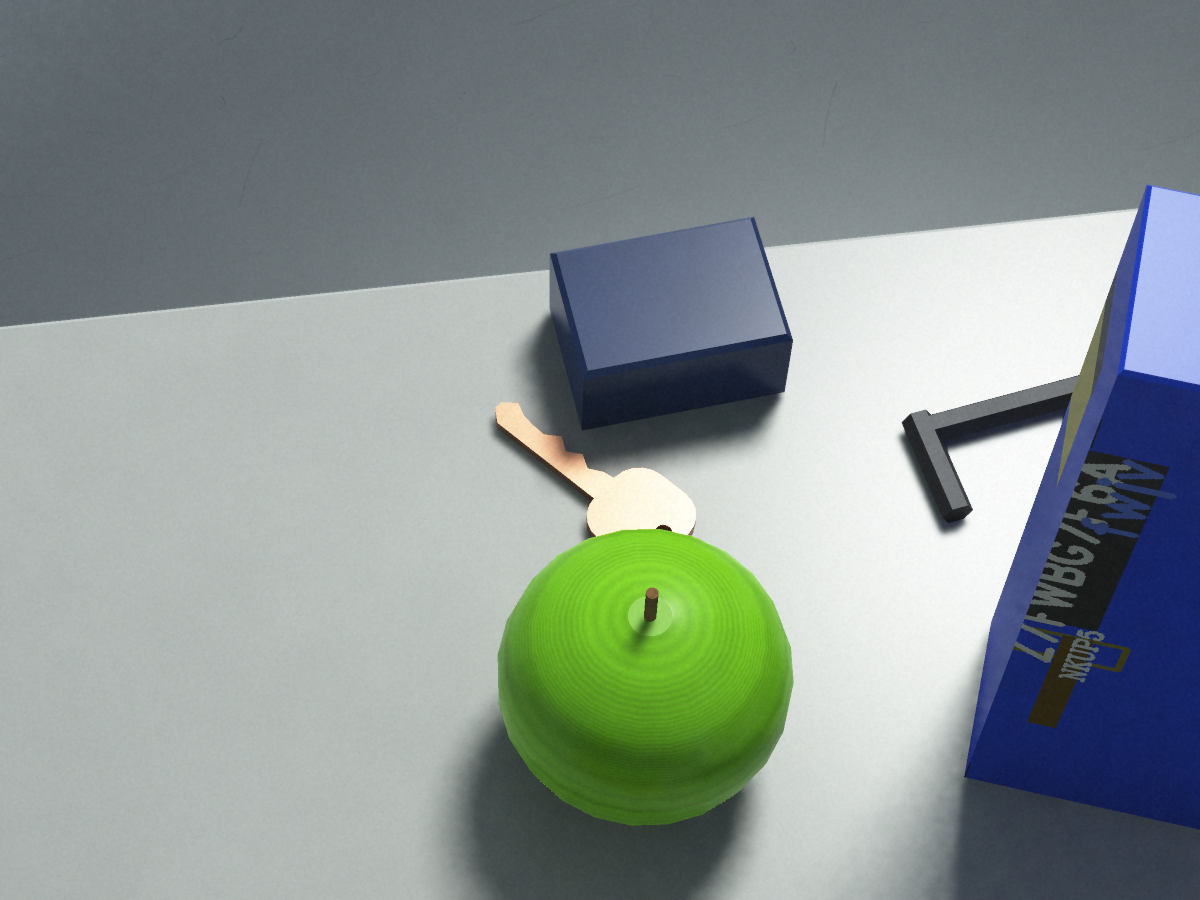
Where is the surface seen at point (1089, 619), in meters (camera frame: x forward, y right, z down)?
(0.474, 0.091, 0.032)

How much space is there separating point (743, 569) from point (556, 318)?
0.099m

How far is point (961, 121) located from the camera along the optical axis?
1491 millimetres

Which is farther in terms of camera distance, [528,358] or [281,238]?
[281,238]

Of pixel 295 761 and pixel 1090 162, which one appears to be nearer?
pixel 295 761

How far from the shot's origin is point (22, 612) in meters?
0.562

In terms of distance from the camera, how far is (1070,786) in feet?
1.766

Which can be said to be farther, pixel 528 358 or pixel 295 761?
pixel 528 358

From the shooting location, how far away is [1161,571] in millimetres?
452

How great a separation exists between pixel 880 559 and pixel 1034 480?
4.2 centimetres

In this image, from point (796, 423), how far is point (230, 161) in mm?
926

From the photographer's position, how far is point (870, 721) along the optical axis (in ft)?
1.816

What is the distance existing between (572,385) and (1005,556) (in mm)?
106

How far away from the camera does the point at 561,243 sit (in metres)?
1.442

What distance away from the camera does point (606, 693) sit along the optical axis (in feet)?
1.635

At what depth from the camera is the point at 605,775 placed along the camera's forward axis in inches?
19.81

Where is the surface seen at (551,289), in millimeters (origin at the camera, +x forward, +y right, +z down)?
(593, -11, -37)

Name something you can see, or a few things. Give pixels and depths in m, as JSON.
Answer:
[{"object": "key", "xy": [605, 492], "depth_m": 0.576}]
